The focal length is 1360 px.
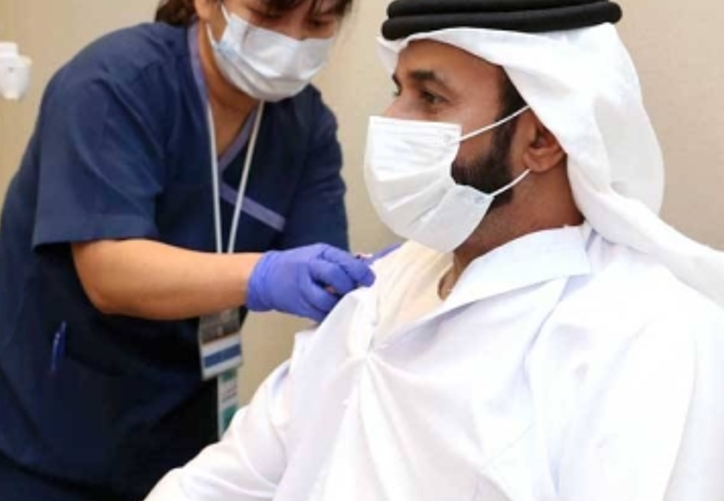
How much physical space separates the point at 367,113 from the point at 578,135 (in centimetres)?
97

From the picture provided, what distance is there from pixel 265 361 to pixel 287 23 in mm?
866

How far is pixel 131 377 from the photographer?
6.64ft

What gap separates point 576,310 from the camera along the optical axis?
4.54 ft

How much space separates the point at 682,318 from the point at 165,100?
93cm

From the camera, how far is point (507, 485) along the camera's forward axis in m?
1.32

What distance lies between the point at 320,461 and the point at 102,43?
720mm

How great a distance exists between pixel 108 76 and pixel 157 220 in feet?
0.77

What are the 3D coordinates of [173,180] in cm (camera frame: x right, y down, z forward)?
(-28, -10, 201)

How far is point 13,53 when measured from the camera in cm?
221

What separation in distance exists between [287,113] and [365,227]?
12.8 inches

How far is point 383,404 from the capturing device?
58.8 inches

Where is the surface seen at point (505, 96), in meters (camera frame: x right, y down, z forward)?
(0.15, -0.16, 1.44)

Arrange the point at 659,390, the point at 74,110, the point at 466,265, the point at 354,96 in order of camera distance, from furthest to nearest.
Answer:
the point at 354,96
the point at 74,110
the point at 466,265
the point at 659,390

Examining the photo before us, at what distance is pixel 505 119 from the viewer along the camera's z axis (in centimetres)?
144

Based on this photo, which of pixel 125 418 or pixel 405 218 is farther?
pixel 125 418

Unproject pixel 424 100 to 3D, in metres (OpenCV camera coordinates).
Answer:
(0.07, -0.16, 1.49)

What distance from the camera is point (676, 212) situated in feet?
5.96

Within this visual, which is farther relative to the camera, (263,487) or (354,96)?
(354,96)

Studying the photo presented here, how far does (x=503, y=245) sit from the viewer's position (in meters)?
1.48

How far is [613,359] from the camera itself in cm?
131

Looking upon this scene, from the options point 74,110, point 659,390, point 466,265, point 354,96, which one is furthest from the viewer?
point 354,96

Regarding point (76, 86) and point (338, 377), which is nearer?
point (338, 377)
